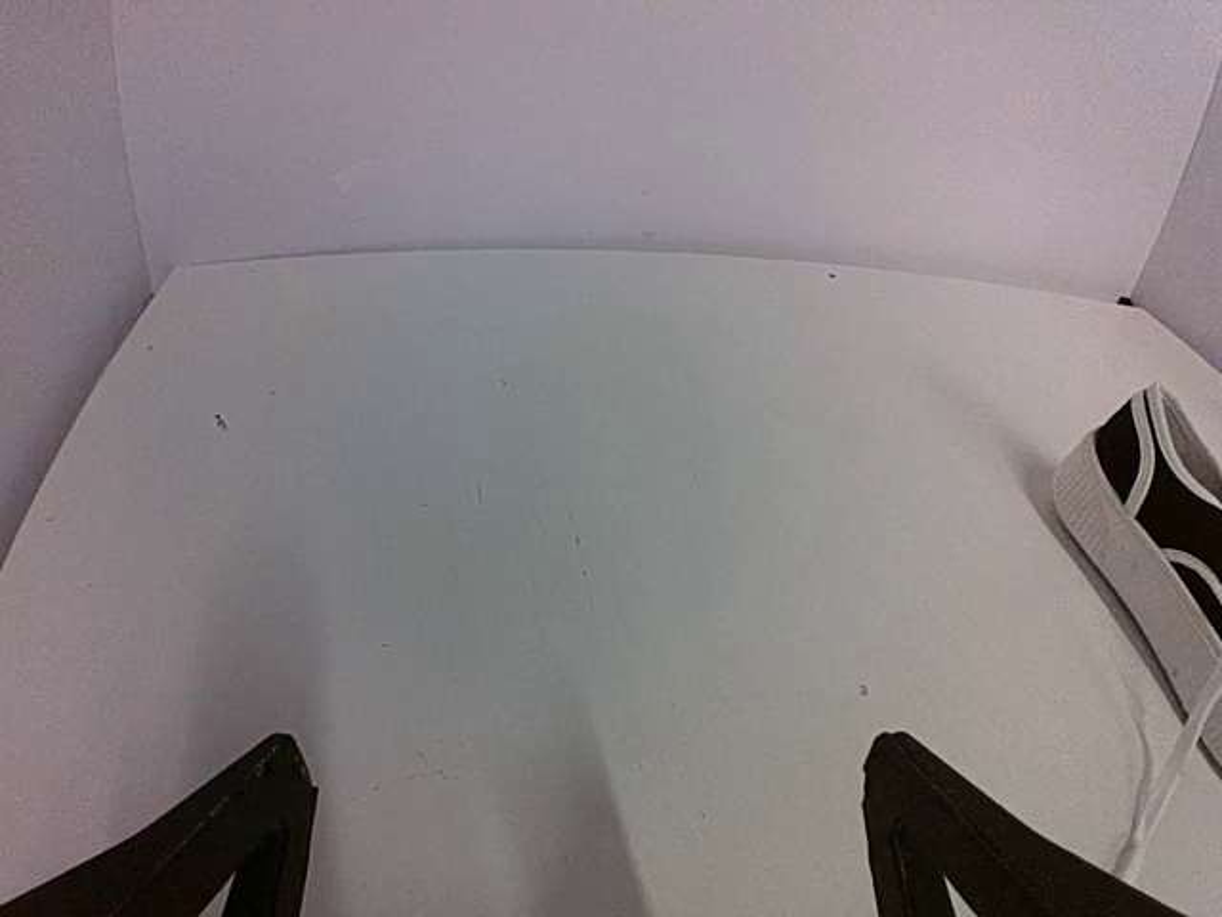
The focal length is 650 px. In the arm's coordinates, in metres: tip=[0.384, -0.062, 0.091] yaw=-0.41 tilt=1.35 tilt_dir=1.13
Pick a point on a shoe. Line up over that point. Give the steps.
Shoe: at (1158, 507)
Where the gripper would land: (553, 900)
Gap right in the picture ≈ 0.281 m
Gap up in the picture ≈ 0.123 m
Picture right, in the arm's axes = (cos(yaw), sin(yaw)) = (cos(-0.41), sin(-0.41)) = (0.917, -0.399)
Picture up, in the arm's axes = (-sin(yaw), cos(yaw)) = (0.399, 0.917)
Move = gap right · picture right + gap up · picture up = 0.281 · (0.917, -0.399) + 0.123 · (0.399, 0.917) = (0.307, 0.001) m
New position = tip + move = (0.384, -0.062) + (0.307, 0.001) = (0.691, -0.061) m
Length of the move = √(0.307² + 0.001²) = 0.307 m
Lined up before the move (within 0.02 m)? 0.307 ≥ 0.02, so no
